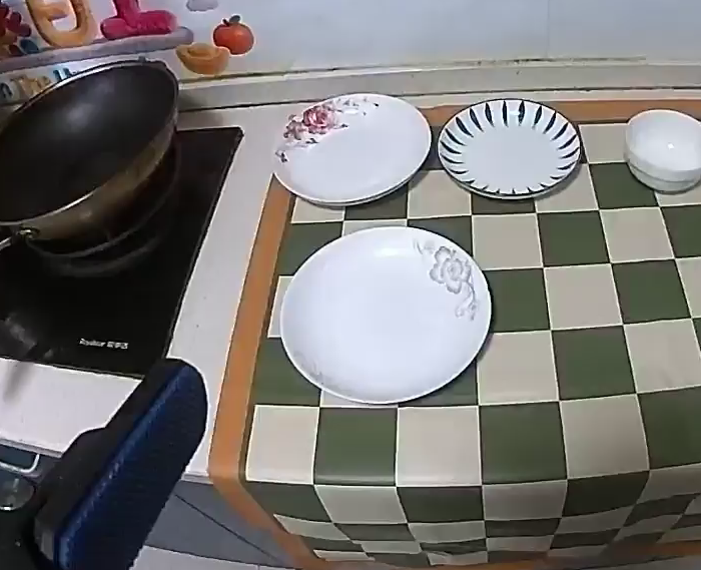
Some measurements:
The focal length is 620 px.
> At which pixel can you see the green-and-cream checkered cloth, and how far away, in cm? Answer can't see it if you can't see it.
column 654, row 303, 58 centimetres
> Measure the straight-line distance from the point at column 20, row 388 to the wok at column 73, row 142. (in cm) A rough figure will do. Answer can't see it if you can't see it.
Roughly 34 centimetres.
> Find the blue-striped plate. Give the pixel, then the depth in cm. Answer can't see it if you can't see it.
column 510, row 147, 75 centimetres
